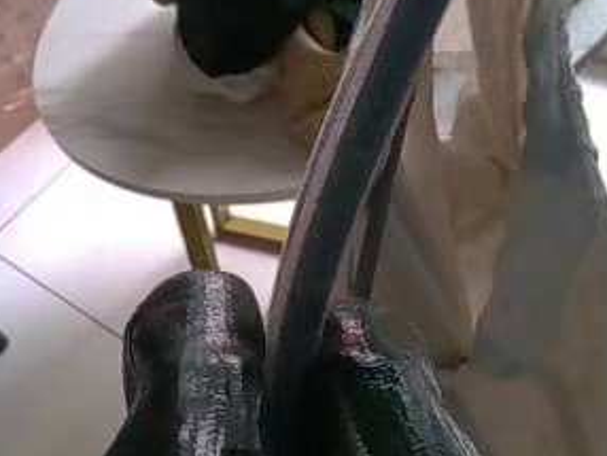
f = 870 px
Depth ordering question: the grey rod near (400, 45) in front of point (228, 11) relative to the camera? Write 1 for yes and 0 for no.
1
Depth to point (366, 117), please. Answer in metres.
About 0.071 metres.
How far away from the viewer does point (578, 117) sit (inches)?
About 6.4 inches.
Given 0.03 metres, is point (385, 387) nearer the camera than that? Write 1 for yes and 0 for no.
0
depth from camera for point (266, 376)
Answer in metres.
About 0.076 metres.
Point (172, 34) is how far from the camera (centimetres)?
About 77.7 centimetres.
